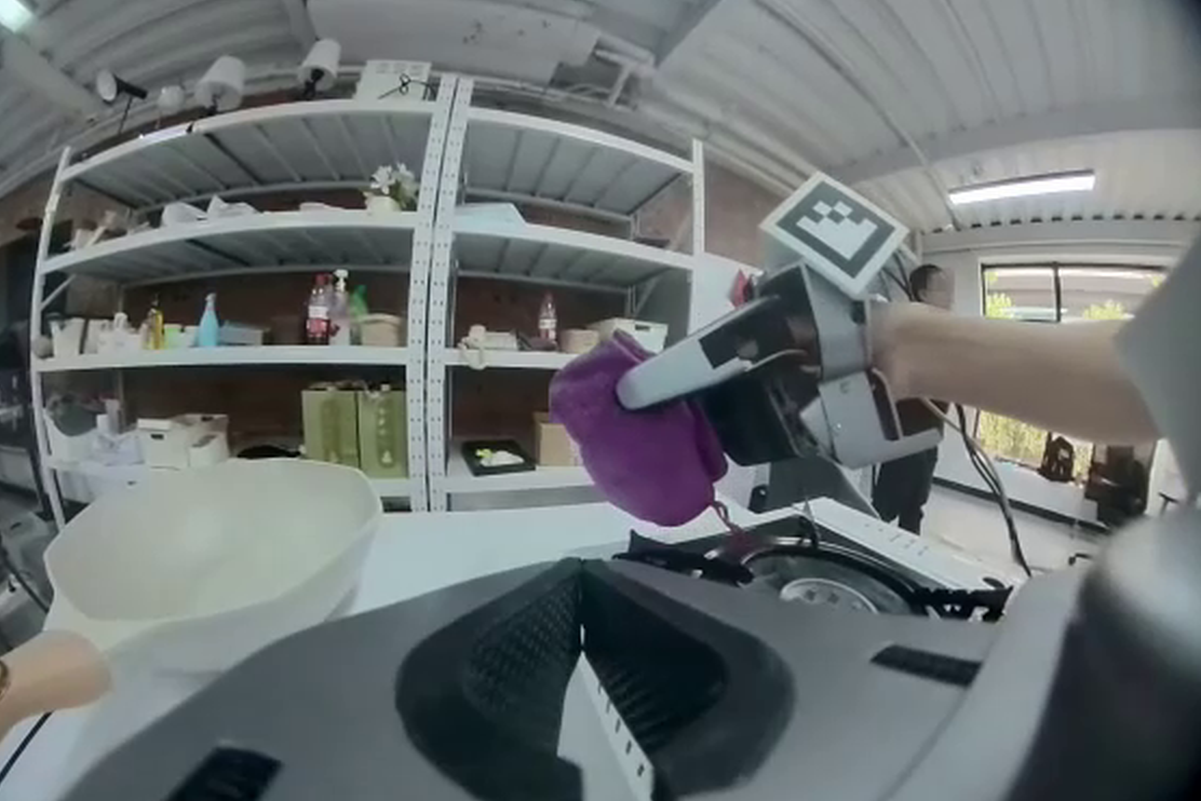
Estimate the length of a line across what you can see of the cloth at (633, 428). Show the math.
Real size ≈ 12.9 cm
Edge pixels: (582, 357), (695, 515)
Size in the image = √((695 − 582)² + (515 − 357)²) = 194 px
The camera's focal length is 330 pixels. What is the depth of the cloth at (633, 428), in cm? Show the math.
Depth = focal length × real size / size in the image = 330 × 12.9 / 194 = 21.9 cm
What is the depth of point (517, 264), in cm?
140.6
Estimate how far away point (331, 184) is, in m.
1.196
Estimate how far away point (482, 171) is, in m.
1.288
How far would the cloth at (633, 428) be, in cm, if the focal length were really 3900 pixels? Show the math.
Depth = focal length × real size / size in the image = 3900 × 12.9 / 194 = 259.3 cm
